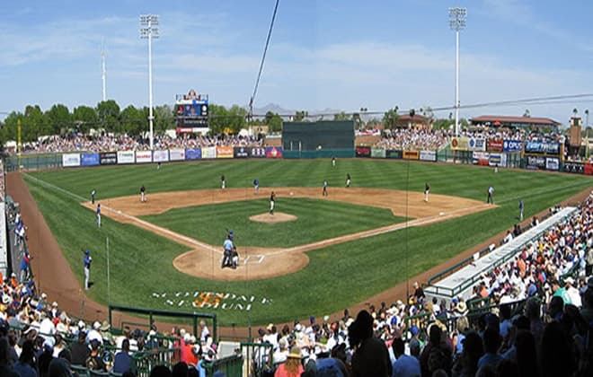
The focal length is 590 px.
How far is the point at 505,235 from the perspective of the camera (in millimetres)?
28500

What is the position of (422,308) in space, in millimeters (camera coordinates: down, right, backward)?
(3075, 3236, -15039)

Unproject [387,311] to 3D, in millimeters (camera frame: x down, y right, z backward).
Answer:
(3232, 2404, -15461)

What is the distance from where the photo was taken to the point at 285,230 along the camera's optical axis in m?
30.1

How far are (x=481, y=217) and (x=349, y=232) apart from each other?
28.9 feet

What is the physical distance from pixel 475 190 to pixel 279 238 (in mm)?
21192

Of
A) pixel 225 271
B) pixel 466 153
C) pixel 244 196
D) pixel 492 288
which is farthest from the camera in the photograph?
pixel 466 153

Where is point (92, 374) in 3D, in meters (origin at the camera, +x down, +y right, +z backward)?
(2.40, -2.62, -7.54)

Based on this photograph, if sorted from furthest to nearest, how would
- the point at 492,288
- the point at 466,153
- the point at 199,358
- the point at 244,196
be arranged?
1. the point at 466,153
2. the point at 244,196
3. the point at 492,288
4. the point at 199,358

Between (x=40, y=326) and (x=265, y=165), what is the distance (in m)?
53.8

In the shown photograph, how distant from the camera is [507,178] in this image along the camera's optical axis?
5053cm

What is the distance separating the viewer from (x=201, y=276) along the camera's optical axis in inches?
864

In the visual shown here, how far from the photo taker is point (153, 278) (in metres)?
21.8

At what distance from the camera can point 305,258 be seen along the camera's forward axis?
80.0ft

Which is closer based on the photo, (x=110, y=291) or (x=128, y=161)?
(x=110, y=291)

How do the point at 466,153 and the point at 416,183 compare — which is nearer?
the point at 416,183

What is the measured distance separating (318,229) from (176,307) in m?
12.9

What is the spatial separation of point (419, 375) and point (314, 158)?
68.4m

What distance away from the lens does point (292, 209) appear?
3631 cm

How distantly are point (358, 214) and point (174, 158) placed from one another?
41.4 meters

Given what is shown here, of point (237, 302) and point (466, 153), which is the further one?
point (466, 153)

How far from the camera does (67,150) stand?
7262 centimetres

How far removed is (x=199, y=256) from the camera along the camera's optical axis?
2486cm
